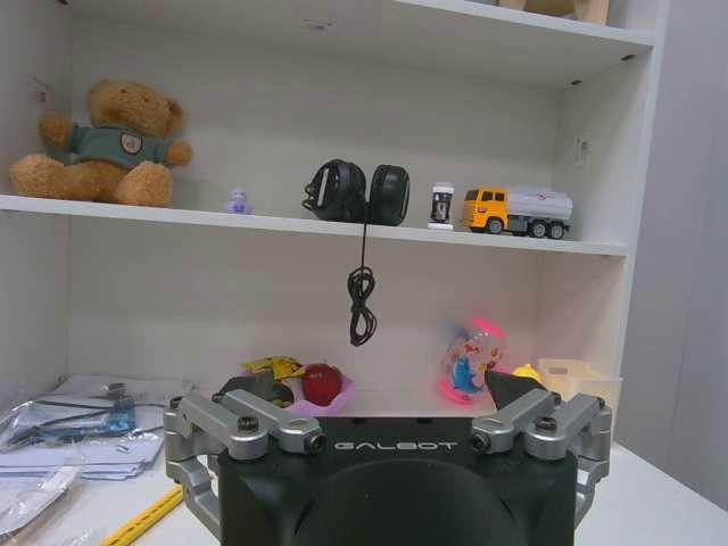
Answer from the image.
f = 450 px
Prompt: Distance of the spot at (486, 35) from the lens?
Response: Estimated at 726 millimeters.

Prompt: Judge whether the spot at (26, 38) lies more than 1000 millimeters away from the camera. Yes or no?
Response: No.

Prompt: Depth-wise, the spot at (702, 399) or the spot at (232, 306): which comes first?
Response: Should be the spot at (232, 306).

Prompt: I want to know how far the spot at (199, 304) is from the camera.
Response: I'd say 863 millimeters.

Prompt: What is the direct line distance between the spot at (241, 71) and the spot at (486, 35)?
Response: Approximately 442 millimeters.

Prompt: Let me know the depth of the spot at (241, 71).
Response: Maybe 831 millimeters.

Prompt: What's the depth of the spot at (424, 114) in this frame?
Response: I'd say 901 millimeters.

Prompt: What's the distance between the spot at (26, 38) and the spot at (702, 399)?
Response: My estimate is 1524 millimeters.

